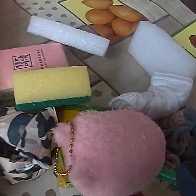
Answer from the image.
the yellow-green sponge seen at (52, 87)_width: 29 mm
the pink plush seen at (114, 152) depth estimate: 120 mm
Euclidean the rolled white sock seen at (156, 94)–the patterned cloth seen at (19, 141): 128 mm
